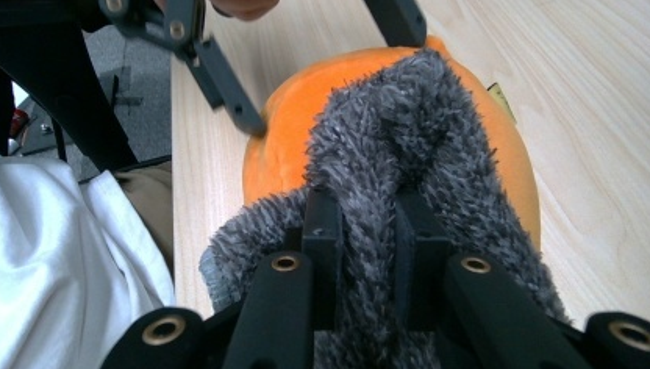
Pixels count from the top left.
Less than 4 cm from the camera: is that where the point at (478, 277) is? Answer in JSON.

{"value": false}

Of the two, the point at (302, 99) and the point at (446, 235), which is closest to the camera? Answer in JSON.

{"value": "point at (446, 235)"}

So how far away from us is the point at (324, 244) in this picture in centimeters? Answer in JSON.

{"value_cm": 7.3}

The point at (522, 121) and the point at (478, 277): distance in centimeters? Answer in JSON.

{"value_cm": 20.7}

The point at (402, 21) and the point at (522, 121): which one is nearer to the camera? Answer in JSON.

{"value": "point at (402, 21)"}

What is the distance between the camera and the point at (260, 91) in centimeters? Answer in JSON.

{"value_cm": 27.2}

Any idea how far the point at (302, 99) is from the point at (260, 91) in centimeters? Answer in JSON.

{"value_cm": 14.0}

